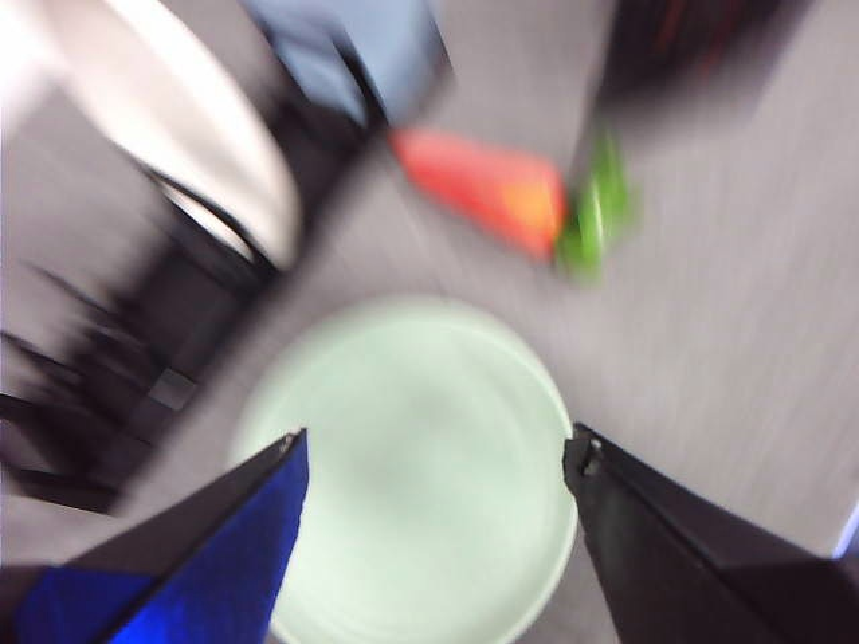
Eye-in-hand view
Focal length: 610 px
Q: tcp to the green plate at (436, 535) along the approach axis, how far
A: Roughly 16.3cm.
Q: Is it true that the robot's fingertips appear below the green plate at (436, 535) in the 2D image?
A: No.
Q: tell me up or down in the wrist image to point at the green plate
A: Down.
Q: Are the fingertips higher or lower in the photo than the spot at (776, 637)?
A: Higher.
